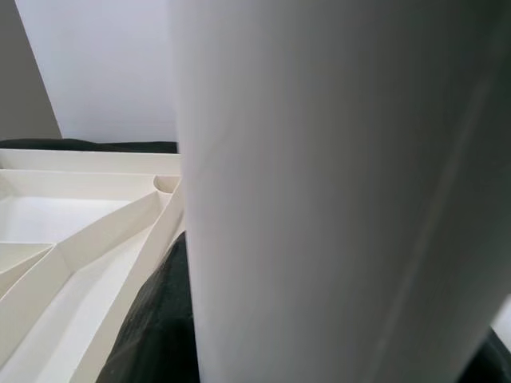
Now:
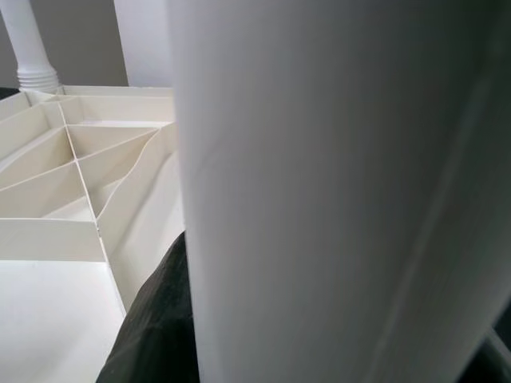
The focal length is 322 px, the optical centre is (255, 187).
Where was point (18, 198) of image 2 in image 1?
out of view
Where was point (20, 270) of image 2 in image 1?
out of view
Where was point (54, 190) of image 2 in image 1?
out of view
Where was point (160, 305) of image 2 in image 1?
on the gripper
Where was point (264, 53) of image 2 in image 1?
out of view
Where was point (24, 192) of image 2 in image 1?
out of view
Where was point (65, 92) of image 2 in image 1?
out of view
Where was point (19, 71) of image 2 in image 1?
out of view
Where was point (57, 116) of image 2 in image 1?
out of view
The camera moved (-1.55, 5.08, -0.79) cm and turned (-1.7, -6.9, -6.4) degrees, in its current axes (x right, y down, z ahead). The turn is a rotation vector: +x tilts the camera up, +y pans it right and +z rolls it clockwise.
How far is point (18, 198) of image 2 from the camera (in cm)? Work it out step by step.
Match in image 1: out of view, so can't triangulate
Estimated depth ≈ 22.7 cm
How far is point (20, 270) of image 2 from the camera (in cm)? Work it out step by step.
Match in image 1: out of view, so can't triangulate
Estimated depth ≈ 20.8 cm
